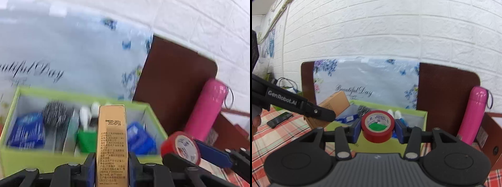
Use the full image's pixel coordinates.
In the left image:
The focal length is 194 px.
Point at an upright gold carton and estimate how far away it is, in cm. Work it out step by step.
Position in the image: (112, 149)
Edges: (96, 153), (128, 153)
Apparent size = 128 - 96 = 32 px
Physical size ≈ 2.3 cm
Distance = focal length · physical size / apparent size = 194 · 2.3 / 32 = 13.9 cm
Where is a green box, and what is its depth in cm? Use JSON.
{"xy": [36, 159], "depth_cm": 24.0}
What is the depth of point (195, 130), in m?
0.449
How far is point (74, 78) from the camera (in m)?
0.366
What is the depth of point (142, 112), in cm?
43.5
